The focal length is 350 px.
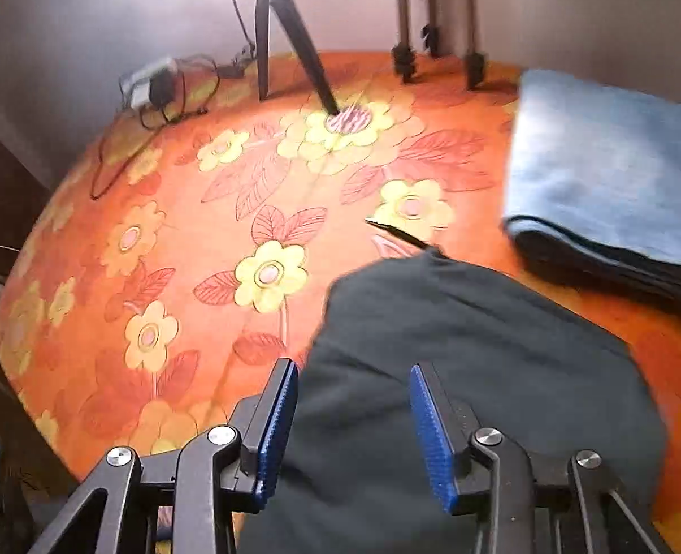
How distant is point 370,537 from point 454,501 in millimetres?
141

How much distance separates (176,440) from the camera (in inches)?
9.65

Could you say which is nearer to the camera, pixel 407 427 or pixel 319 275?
pixel 407 427

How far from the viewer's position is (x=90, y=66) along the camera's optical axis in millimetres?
538

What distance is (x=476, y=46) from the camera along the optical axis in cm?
30.0

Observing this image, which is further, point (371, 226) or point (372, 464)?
point (371, 226)

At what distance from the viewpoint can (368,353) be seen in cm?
21.2

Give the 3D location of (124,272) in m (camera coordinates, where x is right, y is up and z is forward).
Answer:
(-0.236, 0.007, 0.332)

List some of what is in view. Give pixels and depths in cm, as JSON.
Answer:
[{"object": "pants", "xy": [462, 366], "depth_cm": 19.6}]

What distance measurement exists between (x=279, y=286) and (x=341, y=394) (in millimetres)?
112

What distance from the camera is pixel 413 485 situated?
0.17 m

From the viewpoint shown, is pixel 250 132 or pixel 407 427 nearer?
pixel 407 427

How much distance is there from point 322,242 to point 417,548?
0.24m

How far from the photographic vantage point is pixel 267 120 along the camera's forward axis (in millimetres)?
383

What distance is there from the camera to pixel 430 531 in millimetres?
152

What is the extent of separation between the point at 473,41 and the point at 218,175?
12.33 inches

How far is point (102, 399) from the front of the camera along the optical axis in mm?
274

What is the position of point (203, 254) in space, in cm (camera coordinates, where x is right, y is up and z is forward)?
(-12.9, 2.2, 31.6)
